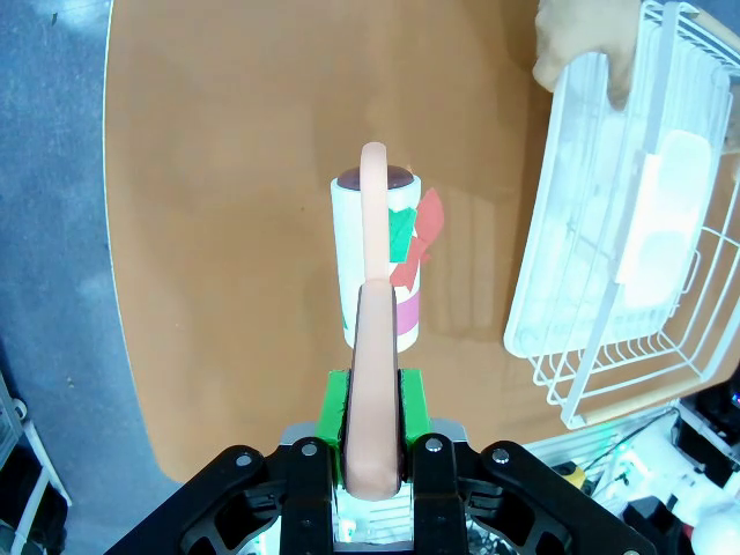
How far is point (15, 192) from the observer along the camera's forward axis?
0.978 m

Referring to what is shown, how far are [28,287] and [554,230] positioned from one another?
4.958ft

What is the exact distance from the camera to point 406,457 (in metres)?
0.110

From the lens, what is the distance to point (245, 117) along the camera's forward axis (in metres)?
0.346

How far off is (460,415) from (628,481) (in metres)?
0.627

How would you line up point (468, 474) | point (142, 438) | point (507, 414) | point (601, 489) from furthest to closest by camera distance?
point (142, 438) > point (601, 489) > point (507, 414) > point (468, 474)

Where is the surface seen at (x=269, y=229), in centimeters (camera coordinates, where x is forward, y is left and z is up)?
(38.5, 9.4, 5.1)

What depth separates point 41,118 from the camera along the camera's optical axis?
36.62 inches

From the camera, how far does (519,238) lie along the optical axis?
45.1 cm

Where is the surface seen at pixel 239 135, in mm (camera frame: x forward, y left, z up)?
(350, 117, 133)

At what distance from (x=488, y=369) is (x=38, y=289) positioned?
139.8 cm

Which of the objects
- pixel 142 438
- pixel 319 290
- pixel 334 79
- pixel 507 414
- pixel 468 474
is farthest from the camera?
pixel 142 438

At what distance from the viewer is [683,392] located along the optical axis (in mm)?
668

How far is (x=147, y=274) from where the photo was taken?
0.372m

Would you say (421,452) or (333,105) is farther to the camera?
(333,105)

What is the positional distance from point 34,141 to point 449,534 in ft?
4.776

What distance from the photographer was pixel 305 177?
0.378 meters

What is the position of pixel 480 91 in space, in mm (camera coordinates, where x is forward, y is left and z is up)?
(385, -112, 194)

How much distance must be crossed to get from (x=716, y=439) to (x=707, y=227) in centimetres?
163.8

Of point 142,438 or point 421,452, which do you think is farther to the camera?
point 142,438

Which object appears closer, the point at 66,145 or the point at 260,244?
the point at 260,244

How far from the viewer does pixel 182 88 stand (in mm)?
323

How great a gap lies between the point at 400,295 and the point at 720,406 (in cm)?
308.1
